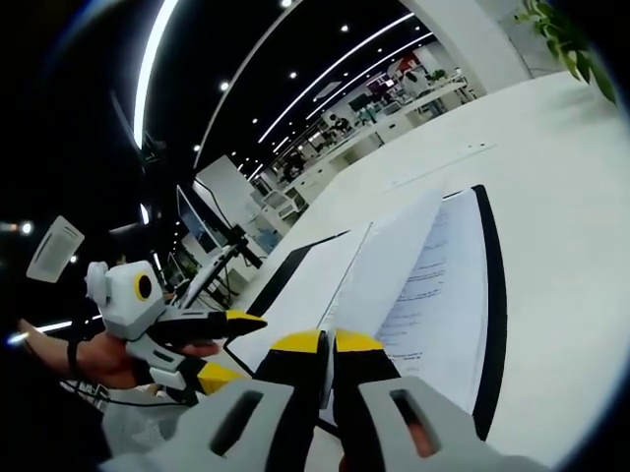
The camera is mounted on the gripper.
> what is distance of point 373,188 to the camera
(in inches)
About 21.2 in from the camera.
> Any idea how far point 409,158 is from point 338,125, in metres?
The distance is about 5.457 m.
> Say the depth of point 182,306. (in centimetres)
Estimated at 47.0 cm.
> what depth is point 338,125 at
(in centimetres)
Somewhere near 510.9 cm.
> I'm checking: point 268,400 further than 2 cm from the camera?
yes
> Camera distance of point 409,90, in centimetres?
314.2 cm.
